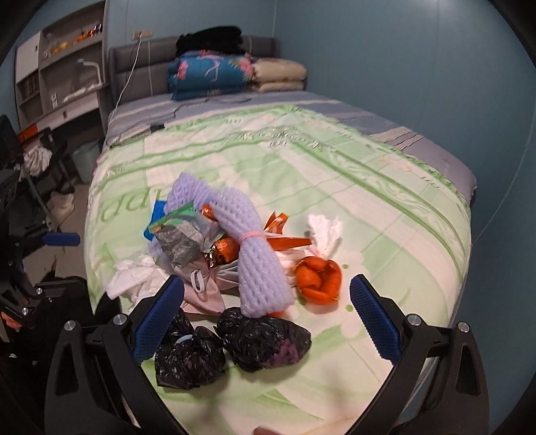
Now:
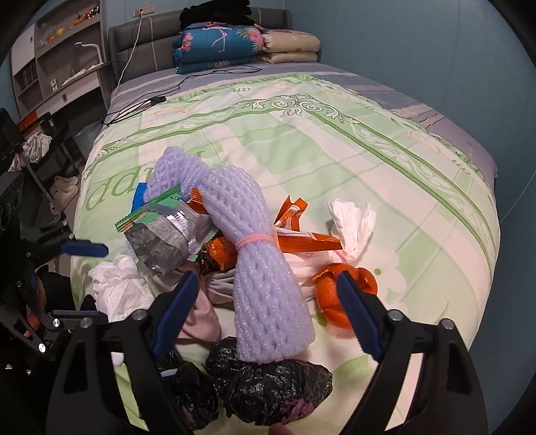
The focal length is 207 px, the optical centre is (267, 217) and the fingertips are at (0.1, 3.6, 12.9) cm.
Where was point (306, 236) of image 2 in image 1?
[287, 237]
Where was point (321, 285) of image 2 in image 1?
[299, 272]
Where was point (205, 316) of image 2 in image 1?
[214, 295]
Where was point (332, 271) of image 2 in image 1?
[306, 261]
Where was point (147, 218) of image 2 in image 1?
[174, 222]
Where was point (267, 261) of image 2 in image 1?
[261, 247]
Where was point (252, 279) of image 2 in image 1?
[250, 259]
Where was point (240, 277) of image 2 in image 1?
[242, 258]
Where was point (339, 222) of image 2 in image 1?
[313, 230]
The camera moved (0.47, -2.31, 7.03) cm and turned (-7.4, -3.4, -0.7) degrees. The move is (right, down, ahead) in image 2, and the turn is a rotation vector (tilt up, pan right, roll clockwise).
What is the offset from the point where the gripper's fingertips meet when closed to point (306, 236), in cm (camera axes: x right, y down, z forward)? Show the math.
Match in image 1: (287, 237)
Lens distortion: small
Without the rotation = (287, 237) rotated by (7.4, 3.4, 0.7) degrees = (299, 211)
Parallax in y = 211 - 236 = -25 px
Pixels from centre = 211 - 217 = -6 px
Depth = (focal length * move down - pixels from centre * move ahead) / parallax = (207 * (-2.31) - (-6) * 7.03) / (-25) = (-478.17 - (-42.18)) / (-25) = -435.99 / (-25) = 17.4 cm
Right of the camera = (x - centre x) * depth / focal length = (306 - 267) * 17.4 / 207 = 3.3 cm
Down from the camera = (y - centre y) * depth / focal length = (236 - 217) * 17.4 / 207 = 1.6 cm
From the fingertips = (right, down, depth) - fingertips = (3.3, 1.6, 17.4) - (0.1, 3.6, 12.9) = (3.2, -2.0, 4.5) cm
Between the fingers? no
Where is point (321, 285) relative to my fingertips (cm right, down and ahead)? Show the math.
Match in image 1: (299, 272)
Lens distortion: small
Without the rotation = (299, 272) rotated by (7.4, 3.4, 0.7) degrees = (310, 245)
Parallax in y = 245 - 285 = -40 px
Pixels from centre = 245 - 217 = 28 px
Depth = (focal length * move down - pixels from centre * move ahead) / parallax = (207 * (-2.31) - 28 * 7.03) / (-40) = (-478.17 - 196.84) / (-40) = -675.01 / (-40) = 16.9 cm
Right of the camera ~ 4.7 cm
Down from the camera ~ 5.9 cm
From the fingertips = (right, down, depth) - fingertips = (4.7, 5.9, 16.9) - (0.1, 3.6, 12.9) = (4.6, 2.3, 4.0) cm
Between the fingers? no
